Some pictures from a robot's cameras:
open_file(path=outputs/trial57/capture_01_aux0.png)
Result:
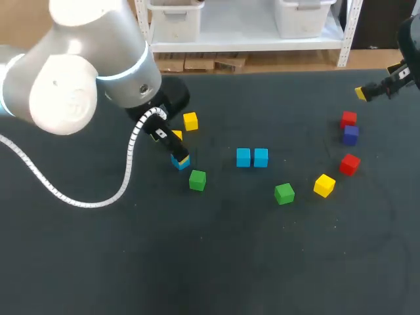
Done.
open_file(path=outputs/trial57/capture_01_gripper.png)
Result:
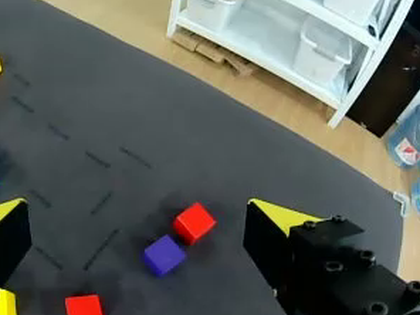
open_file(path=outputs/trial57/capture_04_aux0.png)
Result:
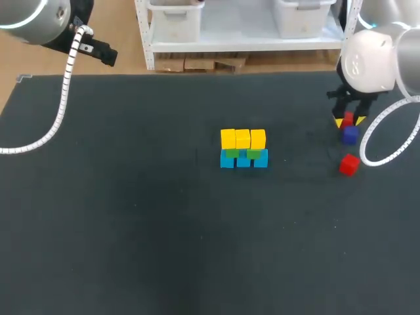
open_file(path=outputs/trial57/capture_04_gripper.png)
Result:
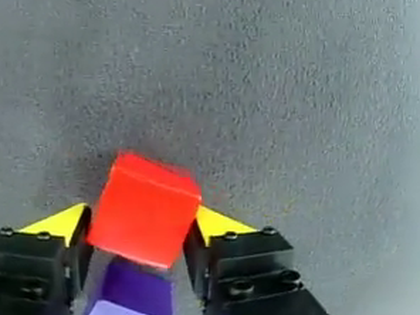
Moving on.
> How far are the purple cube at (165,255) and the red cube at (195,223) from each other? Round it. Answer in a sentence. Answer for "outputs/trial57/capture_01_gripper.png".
From the purple cube at (165,255) to the red cube at (195,223) it is 5 centimeters.
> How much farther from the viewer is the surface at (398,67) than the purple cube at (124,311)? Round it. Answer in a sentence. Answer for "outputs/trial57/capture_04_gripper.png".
How much farther the surface at (398,67) is than the purple cube at (124,311) from the camera: 4 centimeters.
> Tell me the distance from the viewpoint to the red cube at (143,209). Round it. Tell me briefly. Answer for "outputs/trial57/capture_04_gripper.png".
The depth of the red cube at (143,209) is 9 centimeters.
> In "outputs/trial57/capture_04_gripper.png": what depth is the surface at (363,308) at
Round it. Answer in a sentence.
The camera sees the surface at (363,308) at a depth of 16 centimeters.
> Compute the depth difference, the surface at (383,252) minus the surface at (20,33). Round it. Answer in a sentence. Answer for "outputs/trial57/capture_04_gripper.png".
The camera's distance to the surface at (383,252) is greater than its distance to the surface at (20,33) by 6 centimeters.
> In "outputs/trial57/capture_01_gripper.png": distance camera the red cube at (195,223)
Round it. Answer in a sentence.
Along the camera's viewing axis, the red cube at (195,223) is 31 centimeters out.
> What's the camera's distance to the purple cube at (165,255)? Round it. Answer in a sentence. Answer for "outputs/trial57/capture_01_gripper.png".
Measured from the camera, the purple cube at (165,255) is 28 centimeters away.
